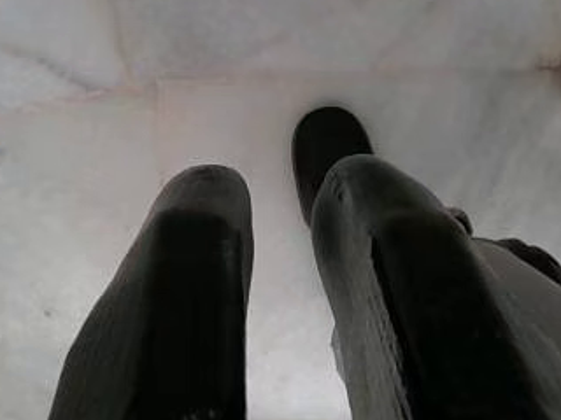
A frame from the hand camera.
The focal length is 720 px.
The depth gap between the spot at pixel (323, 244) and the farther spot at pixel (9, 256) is 58.6 centimetres.
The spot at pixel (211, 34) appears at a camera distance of 64.1 centimetres.
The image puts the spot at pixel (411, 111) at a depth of 64.5 centimetres.
